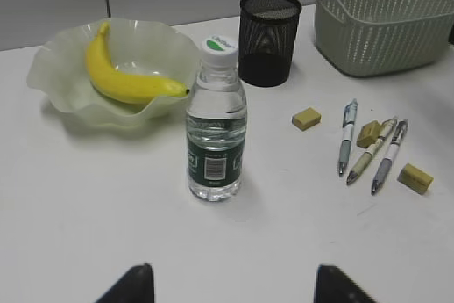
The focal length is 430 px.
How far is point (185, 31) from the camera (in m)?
0.697
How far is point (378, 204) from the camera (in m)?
0.462
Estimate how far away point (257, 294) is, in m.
0.382
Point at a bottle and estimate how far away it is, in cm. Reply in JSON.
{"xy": [217, 134], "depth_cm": 38.3}
